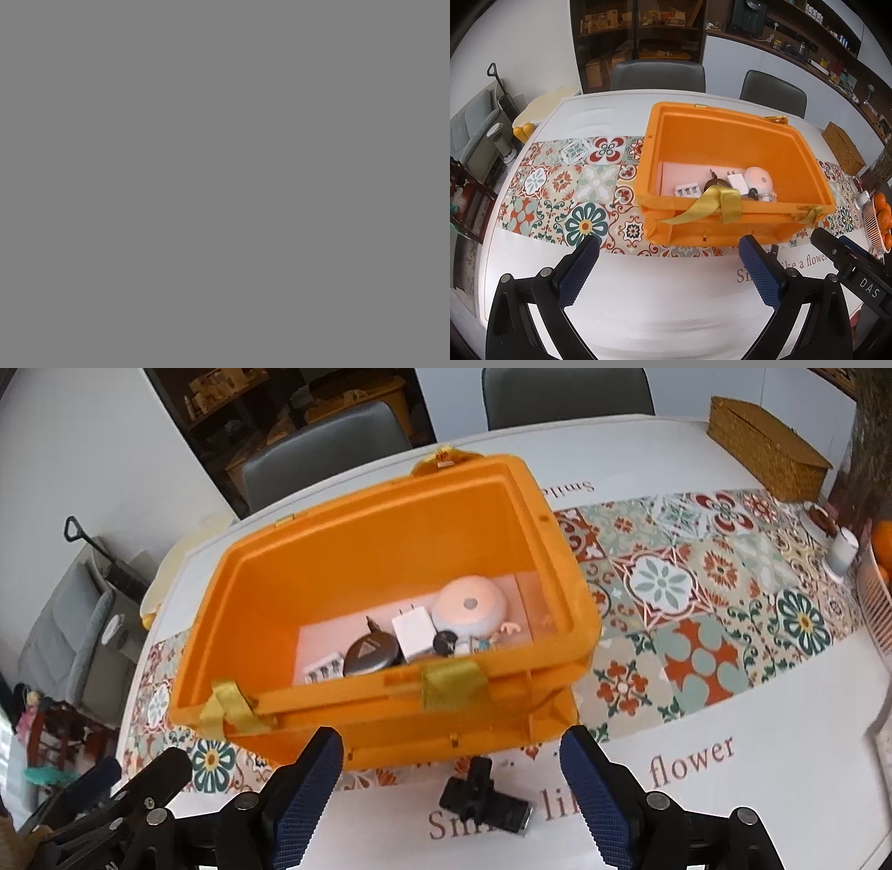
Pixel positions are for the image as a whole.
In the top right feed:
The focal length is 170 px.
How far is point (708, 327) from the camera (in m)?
0.200
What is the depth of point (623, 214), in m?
0.304
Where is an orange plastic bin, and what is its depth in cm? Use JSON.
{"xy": [726, 144], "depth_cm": 30.6}
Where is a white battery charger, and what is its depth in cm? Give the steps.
Location: (687, 190)
Opposite edges: (674, 190), (700, 190)
Size in pixels = 700 - 674 = 26 px
True size ≈ 4.7 cm
Distance from the camera = focal length * true size / size in pixels = 170 * 4.7 / 26 = 30.7 cm
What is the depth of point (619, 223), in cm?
29.4
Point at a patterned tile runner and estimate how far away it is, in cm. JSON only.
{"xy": [560, 188], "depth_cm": 32.5}
